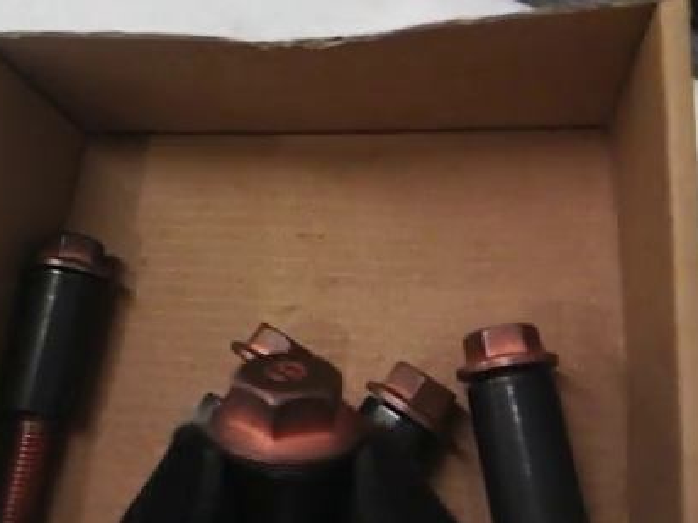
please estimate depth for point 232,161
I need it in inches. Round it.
8 inches.
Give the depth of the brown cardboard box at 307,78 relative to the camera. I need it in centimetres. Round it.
18 centimetres.
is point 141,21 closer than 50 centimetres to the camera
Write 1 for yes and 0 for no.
1
